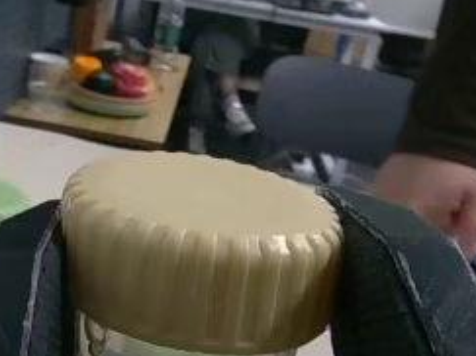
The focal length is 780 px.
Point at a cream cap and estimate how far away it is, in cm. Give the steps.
Position in the image: (202, 249)
Endpoints: (65, 235), (336, 274)
Span in the image = √((336 - 65)² + (274 - 235)²) = 274 px
Real span ≈ 2.9 cm
Distance from the camera = focal length × real span / span in the image = 780 × 2.9 / 274 = 8.3 cm
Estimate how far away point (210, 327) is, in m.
0.078
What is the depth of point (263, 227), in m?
0.082
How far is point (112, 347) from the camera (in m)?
0.082
